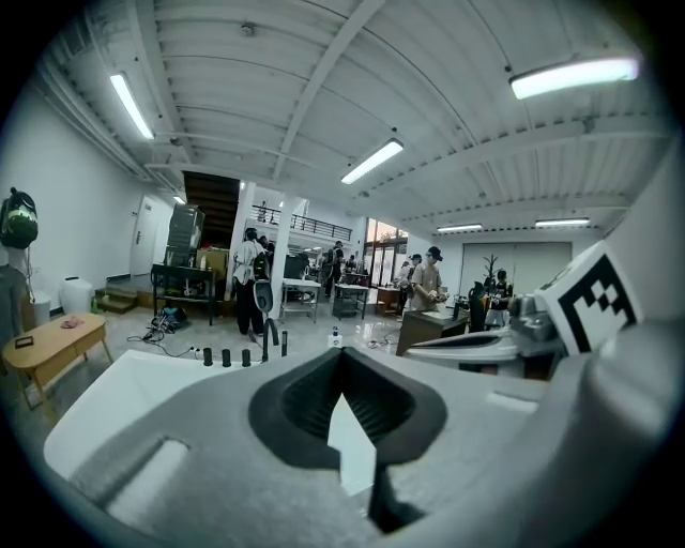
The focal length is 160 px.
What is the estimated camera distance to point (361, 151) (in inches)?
79.28

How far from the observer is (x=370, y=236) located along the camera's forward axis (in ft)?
16.25

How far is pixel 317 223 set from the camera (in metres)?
4.58

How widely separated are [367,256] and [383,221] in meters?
1.24

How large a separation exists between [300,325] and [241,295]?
1.23 metres

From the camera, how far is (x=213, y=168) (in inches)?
85.31

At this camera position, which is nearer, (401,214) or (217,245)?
(217,245)

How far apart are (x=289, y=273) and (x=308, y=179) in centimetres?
198.6

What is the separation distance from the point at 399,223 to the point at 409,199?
1.29m

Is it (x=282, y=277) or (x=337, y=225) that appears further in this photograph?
(x=337, y=225)

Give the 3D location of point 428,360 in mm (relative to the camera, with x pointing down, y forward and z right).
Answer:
(74, 112, 70)

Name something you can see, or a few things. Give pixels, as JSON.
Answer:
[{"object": "tub", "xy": [119, 391]}]

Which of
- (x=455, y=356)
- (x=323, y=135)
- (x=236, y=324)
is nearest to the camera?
(x=455, y=356)

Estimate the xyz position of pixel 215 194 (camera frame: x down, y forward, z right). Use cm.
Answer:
(-167.7, 285.6, -282.1)

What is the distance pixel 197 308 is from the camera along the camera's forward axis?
2.29 metres

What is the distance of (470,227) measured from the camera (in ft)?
10.58

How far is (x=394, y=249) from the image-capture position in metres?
4.81

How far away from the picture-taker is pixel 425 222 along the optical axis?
13.630 feet
